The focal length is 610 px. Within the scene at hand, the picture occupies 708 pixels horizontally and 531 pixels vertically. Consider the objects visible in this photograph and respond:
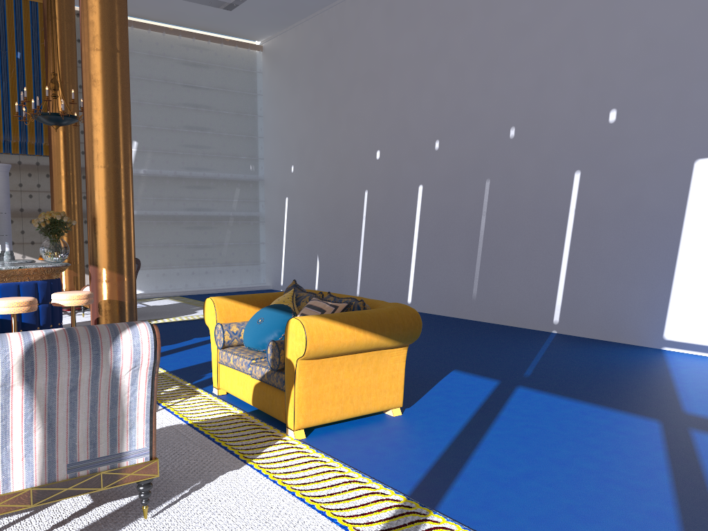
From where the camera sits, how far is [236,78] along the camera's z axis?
14140 millimetres

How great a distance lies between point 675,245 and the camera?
6932mm

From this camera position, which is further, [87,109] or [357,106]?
[357,106]

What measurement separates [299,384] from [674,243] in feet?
16.3

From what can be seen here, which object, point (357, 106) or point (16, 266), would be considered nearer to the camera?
point (16, 266)

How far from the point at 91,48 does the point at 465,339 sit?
5.50 meters

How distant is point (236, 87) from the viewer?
14.2m

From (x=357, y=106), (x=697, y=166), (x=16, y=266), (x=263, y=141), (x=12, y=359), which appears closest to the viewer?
(x=12, y=359)

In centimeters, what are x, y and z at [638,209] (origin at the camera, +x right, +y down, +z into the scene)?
(321, -74, 726)

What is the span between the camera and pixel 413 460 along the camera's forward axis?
3738mm

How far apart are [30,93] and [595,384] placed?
11.3 metres

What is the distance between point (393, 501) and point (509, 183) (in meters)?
6.42

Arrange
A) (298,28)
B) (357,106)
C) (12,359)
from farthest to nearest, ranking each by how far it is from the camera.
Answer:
(298,28)
(357,106)
(12,359)

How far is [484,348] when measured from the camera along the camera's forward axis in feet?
23.6

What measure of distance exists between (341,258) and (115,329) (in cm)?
960

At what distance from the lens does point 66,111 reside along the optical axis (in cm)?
1056

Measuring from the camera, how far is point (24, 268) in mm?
6121

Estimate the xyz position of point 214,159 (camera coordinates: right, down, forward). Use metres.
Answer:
(-3.47, -2.56, 13.93)

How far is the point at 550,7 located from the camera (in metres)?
8.10

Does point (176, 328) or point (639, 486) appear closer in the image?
point (639, 486)

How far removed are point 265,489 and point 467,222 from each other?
22.3ft

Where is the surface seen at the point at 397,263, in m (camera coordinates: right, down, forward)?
(0.53, -0.16, 10.87)

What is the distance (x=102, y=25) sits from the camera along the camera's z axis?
262 inches
